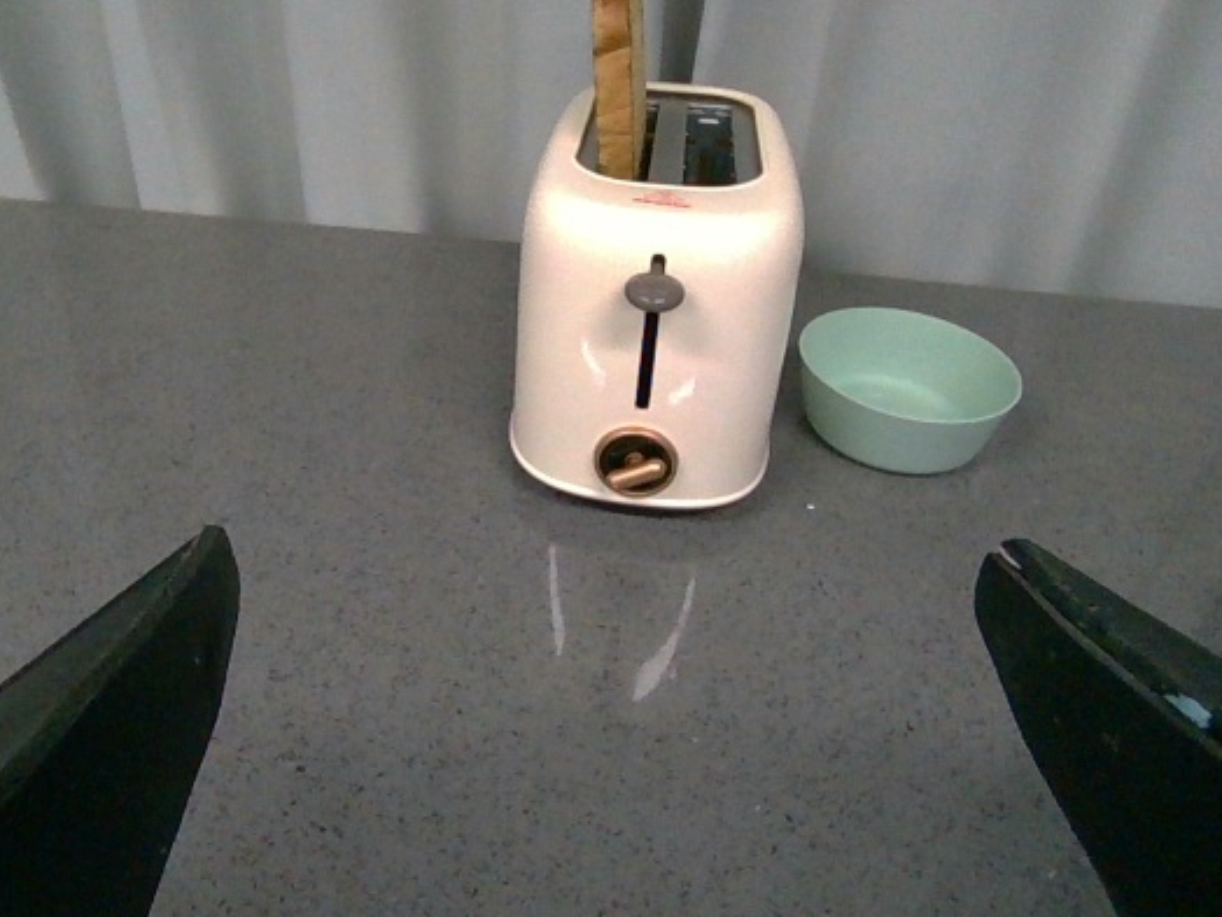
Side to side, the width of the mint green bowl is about 4.5 inches.
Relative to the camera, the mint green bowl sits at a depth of 22.4 inches.
